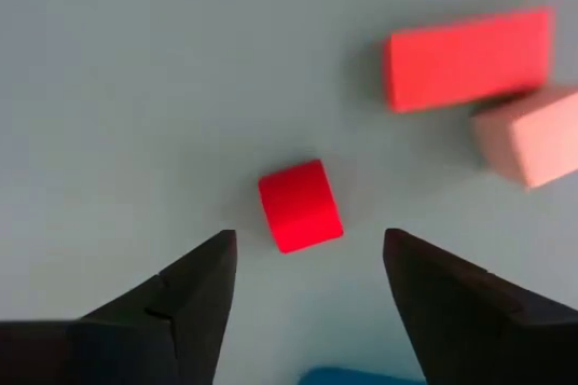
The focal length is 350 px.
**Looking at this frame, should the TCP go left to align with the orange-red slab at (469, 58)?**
no

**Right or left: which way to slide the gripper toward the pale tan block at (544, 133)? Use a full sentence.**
The lateral correction needed for the pale tan block at (544, 133) is to the right.

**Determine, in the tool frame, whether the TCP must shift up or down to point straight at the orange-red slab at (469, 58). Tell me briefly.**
Go up.

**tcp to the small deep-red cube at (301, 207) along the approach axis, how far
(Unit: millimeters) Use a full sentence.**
The gripper's remaining advance to be level with the small deep-red cube at (301, 207) is 42 millimeters.

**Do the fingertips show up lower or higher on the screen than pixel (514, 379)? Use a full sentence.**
In the image, the fingertips appear higher than pixel (514, 379).

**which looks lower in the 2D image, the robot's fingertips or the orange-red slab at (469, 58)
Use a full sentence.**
The robot's fingertips are lower in the 2D image.

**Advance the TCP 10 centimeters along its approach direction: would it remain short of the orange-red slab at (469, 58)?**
no

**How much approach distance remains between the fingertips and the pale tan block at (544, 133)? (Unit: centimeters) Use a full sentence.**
For the fingertips to be even with the pale tan block at (544, 133), the arm must advance 3.4 centimeters.

